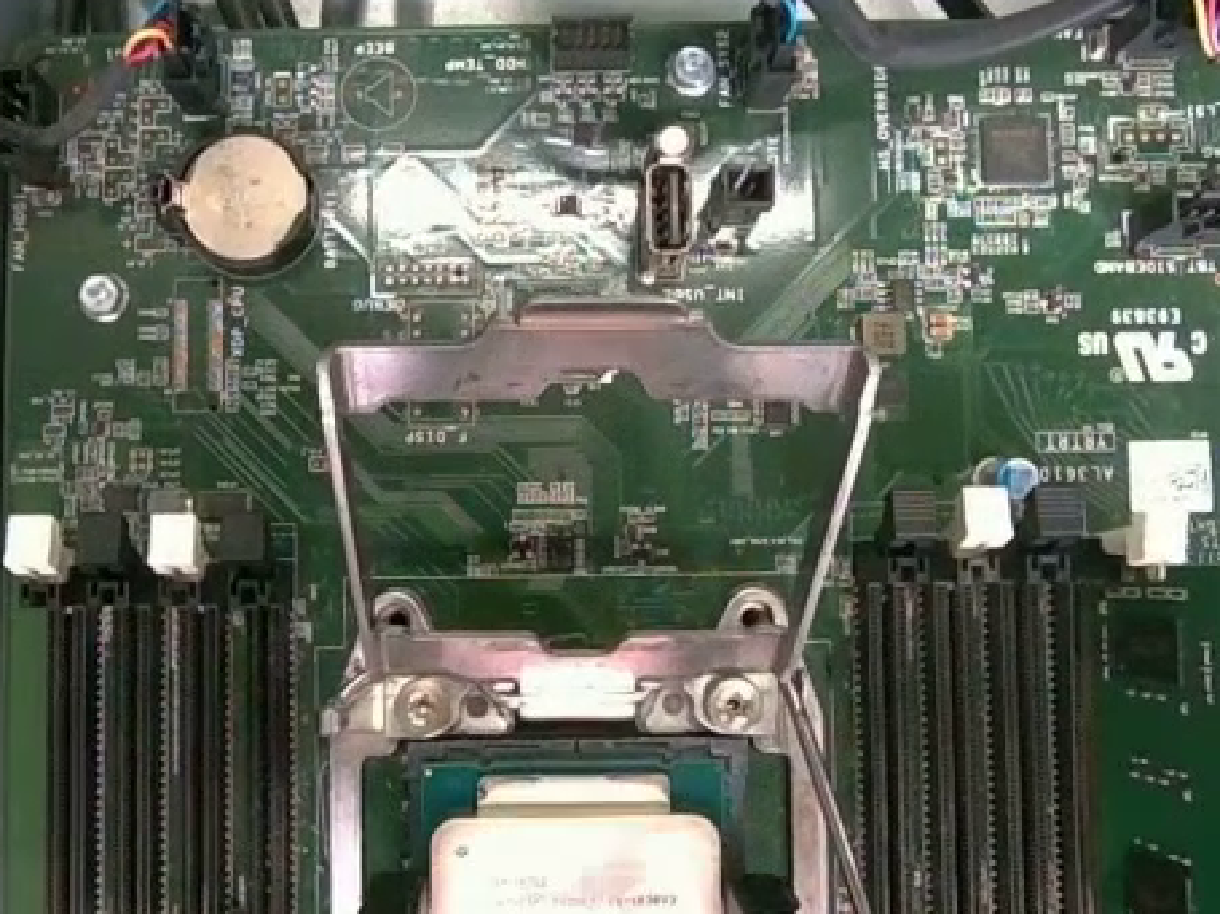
### Wider than 4 centimeters? I mean the coin battery.
No

### Checking: how far is the coin battery from my camera right now? Tell me briefly.
About 16.4 centimeters from the camera.

